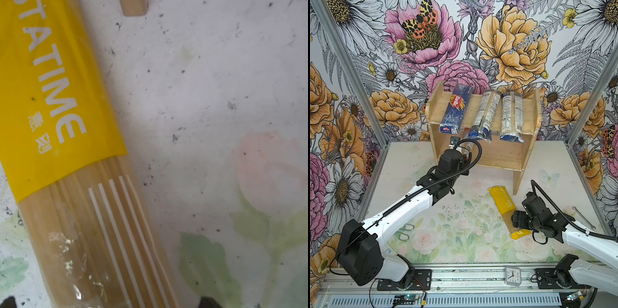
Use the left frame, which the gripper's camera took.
If I'm looking through this camera, how far away is the yellow Pastatime pack located at [41, 78] (cm)?
=> 12.2 cm
Report the depth value at the worktop located at [285, 104]. (Unit: cm)
=> 14.5 cm
Does the surface at [74, 77] fall at a range of less than 10 cm from the camera?
=> no
